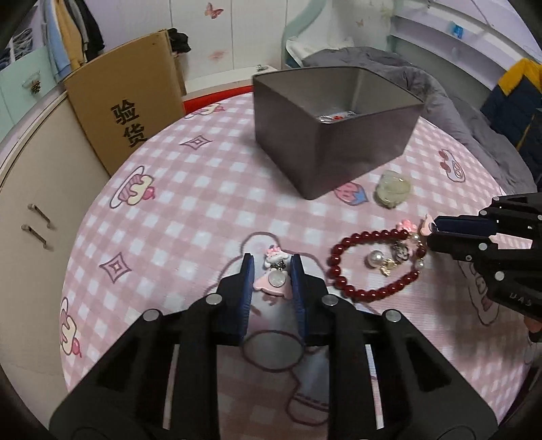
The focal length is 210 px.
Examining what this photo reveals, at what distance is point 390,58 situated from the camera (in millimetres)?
1026

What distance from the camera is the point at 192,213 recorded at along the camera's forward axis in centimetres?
14.9

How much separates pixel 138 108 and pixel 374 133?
0.837 metres

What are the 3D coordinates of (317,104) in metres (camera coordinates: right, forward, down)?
(0.049, 0.205, -0.115)

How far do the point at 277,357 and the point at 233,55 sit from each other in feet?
5.194

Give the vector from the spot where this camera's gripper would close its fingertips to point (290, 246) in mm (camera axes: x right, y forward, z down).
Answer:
(12, 4, -10)

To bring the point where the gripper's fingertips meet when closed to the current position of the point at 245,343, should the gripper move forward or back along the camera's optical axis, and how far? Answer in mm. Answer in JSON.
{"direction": "back", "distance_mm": 32}

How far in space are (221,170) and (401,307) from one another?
175 mm

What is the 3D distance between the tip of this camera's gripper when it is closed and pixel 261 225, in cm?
2.8

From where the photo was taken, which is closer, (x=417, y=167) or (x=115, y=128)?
(x=417, y=167)

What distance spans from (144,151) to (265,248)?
6.90 inches

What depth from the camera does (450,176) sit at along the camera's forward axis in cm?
17.8

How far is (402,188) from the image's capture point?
0.512 feet

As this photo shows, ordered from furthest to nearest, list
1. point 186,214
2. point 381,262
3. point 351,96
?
point 351,96 > point 186,214 > point 381,262

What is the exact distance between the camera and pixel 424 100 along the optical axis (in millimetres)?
672

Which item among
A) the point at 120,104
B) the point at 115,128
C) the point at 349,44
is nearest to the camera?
the point at 120,104

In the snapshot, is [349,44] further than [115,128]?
Yes

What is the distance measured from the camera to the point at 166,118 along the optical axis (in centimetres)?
72.3

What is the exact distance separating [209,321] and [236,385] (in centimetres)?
5.7

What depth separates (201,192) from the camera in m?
0.160

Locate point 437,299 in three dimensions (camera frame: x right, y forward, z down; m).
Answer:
(0.119, 0.105, 0.065)

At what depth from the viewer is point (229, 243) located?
0.444 ft

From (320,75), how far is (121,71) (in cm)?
73.6

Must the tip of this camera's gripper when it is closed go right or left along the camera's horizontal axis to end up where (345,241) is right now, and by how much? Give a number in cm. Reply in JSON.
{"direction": "right", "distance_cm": 4.8}

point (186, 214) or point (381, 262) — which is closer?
point (381, 262)

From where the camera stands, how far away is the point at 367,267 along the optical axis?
0.408ft

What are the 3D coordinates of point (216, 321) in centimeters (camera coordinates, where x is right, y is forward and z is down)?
(-2.1, 7.0, 4.3)
